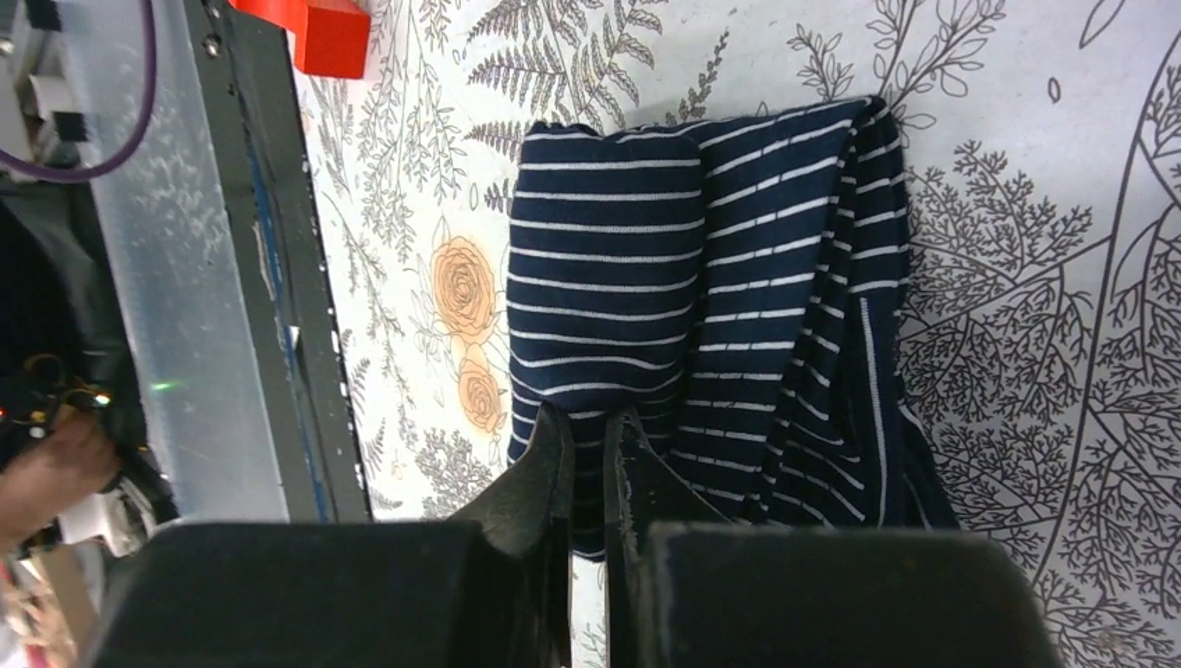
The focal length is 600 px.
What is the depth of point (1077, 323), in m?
0.10
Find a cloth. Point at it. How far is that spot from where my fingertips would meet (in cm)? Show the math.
Where the fingertips would meet: pixel (592, 415), depth ≈ 14.9 cm
Cloth: pixel (710, 256), depth ≈ 13.2 cm
Forward = object depth - fingertip depth = 13.2 - 14.9 = -1.7 cm
Right of the fingertips ≈ 2.6 cm
Down from the fingertips ≈ -3.7 cm
Distance = √(forward² + right² + down²) = √((-1.7)² + 2.6² + (-3.7)²) = 4.8 cm
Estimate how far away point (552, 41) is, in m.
0.17
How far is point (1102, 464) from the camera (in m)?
0.10
